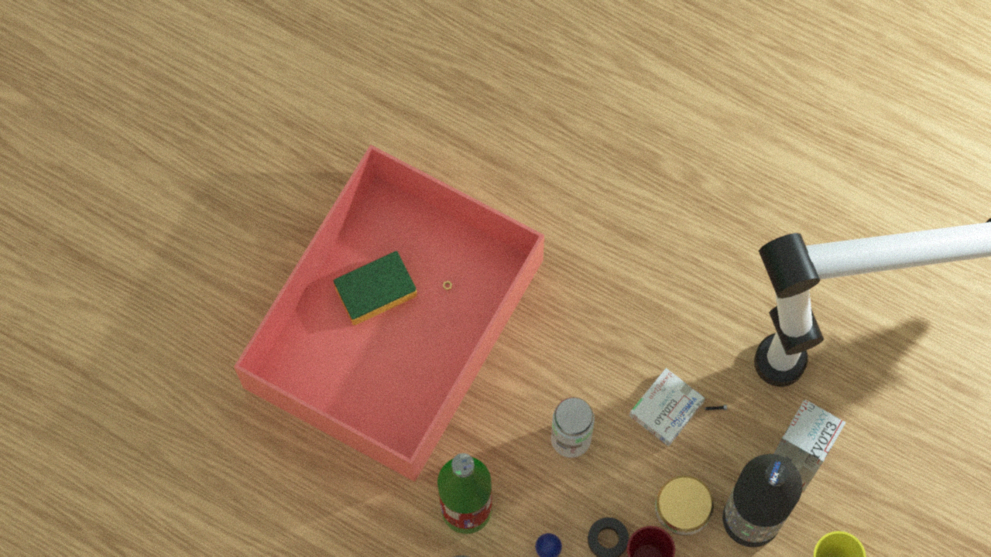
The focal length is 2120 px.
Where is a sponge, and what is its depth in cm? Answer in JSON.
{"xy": [375, 288], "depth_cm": 322.6}
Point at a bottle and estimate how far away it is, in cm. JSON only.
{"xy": [762, 500], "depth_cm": 290.2}
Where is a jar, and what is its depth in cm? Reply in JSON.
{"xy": [572, 427], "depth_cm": 305.0}
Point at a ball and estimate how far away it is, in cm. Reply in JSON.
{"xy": [548, 545], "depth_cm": 310.3}
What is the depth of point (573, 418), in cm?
305.4
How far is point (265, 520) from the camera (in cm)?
315.6
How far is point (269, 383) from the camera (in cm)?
309.7
